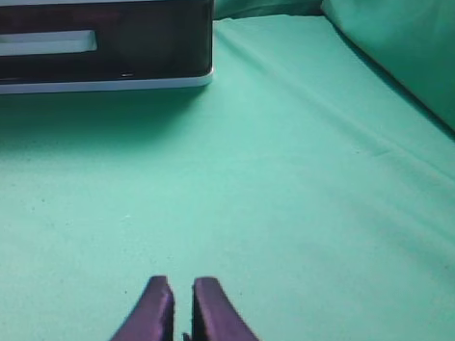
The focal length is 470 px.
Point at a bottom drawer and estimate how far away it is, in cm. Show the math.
Location: (46, 46)
Edges: (48, 5), (52, 90)
Size in the image = √((52 − 48)² + (90 − 5)²) = 85 px
True size ≈ 8.3 cm
Depth = focal length × true size / size in the image = 470 × 8.3 / 85 = 45.9 cm
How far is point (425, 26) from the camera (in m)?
0.42
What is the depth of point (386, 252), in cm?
29.4
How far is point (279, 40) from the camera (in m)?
0.57
